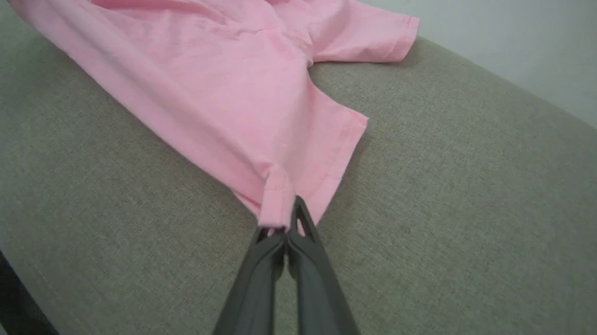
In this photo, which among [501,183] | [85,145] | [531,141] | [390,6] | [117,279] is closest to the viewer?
[117,279]

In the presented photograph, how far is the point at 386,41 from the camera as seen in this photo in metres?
0.27

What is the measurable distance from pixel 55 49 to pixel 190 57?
0.14m

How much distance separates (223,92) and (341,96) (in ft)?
0.35

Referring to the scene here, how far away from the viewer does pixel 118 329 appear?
0.468ft

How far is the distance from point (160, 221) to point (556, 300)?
0.28 meters

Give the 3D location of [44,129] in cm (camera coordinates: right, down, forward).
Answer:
(-20.0, -3.1, 18.8)

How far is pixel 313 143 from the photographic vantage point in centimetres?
19.8

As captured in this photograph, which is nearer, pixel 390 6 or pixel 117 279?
pixel 117 279

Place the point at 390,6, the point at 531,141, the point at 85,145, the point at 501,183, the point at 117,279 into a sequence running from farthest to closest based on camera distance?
the point at 390,6 → the point at 531,141 → the point at 501,183 → the point at 85,145 → the point at 117,279

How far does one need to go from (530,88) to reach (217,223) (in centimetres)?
54.9

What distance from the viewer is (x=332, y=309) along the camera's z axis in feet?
0.19

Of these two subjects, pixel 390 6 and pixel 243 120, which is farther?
pixel 390 6

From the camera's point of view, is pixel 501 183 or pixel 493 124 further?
pixel 493 124

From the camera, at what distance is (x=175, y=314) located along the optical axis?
145 millimetres

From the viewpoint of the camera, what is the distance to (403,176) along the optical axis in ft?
0.67

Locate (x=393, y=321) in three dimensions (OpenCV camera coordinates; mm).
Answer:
(56, 92, 154)

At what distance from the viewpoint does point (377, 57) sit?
0.27 m

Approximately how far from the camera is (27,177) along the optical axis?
6.81 inches

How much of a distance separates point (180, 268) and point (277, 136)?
10.6 centimetres

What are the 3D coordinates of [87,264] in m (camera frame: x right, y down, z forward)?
(-0.136, 0.063, 0.156)

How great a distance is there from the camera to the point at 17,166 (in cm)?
17.5

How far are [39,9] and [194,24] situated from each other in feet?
0.41
